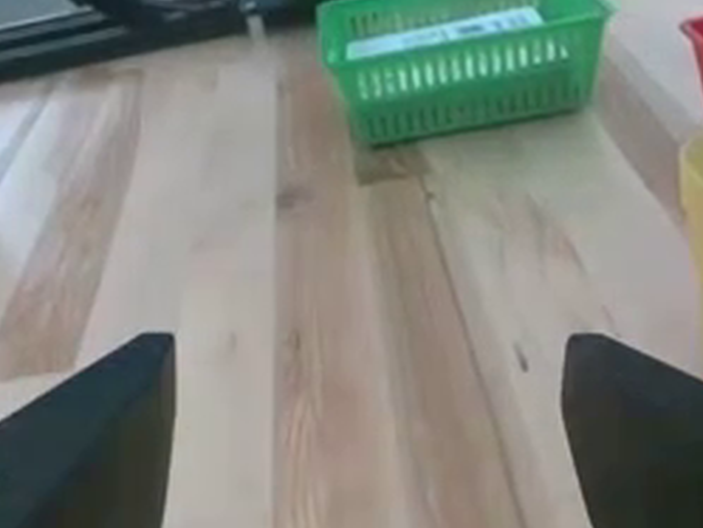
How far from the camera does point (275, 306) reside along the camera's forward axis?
1.317 feet

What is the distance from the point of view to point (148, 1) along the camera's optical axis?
0.732m

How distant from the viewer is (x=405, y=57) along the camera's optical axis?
473mm

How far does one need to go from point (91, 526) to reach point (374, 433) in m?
0.256

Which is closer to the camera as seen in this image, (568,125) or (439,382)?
(439,382)

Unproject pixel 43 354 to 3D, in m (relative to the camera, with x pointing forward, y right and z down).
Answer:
(0.400, -0.137, 0.040)

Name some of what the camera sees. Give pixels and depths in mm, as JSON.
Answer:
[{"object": "green bin", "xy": [467, 52], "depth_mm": 474}]

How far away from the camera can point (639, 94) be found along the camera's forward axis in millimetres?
508

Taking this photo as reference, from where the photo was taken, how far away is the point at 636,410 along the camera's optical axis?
0.091m

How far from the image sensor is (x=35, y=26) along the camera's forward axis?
79.5 cm

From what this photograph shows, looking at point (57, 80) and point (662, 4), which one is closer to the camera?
point (662, 4)

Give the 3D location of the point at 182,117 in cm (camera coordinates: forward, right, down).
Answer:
(59.8, -11.3, -9.8)

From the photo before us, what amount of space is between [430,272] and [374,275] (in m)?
0.025

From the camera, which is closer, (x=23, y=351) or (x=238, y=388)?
(x=238, y=388)

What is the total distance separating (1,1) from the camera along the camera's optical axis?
0.810 m

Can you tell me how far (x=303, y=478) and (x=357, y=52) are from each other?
0.305 metres

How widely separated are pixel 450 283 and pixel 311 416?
9.1 cm

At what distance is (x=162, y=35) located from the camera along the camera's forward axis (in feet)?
2.382
